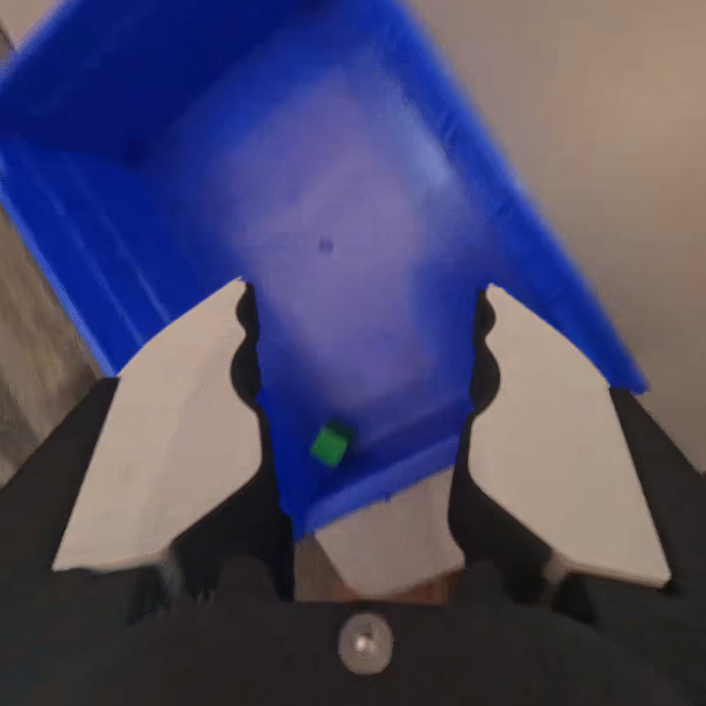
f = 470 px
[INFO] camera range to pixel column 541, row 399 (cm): 9
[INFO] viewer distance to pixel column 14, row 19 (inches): 13
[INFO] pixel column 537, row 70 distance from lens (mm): 249
